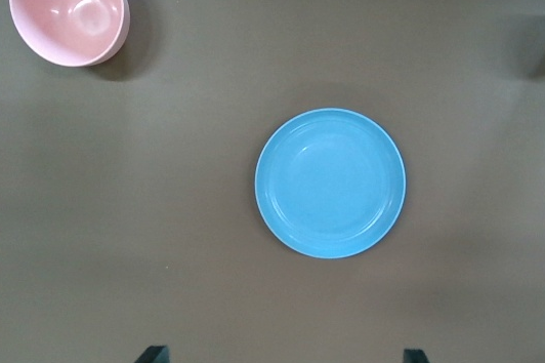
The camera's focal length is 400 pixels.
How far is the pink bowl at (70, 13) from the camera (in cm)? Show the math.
True span ≈ 14.0 cm
Edge pixels: (11, 16), (128, 16)
Apparent span = 128 − 11 = 117 px
Distance from the camera = focal length × true span ÷ apparent span = 400 × 14.0 ÷ 117 = 47.9 cm
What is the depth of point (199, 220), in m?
0.56
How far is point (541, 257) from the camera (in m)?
0.55
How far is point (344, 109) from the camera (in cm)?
52.7
